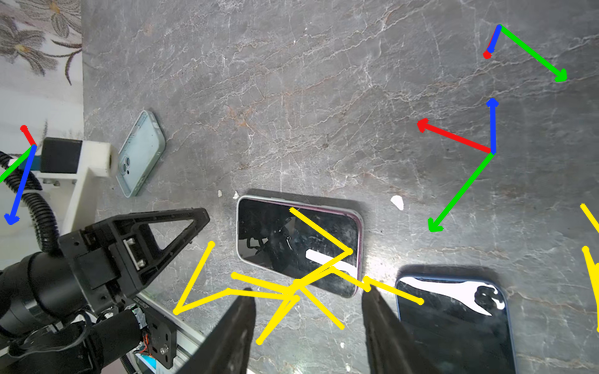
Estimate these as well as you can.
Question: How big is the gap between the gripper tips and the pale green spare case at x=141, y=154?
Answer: Approximately 412 millimeters

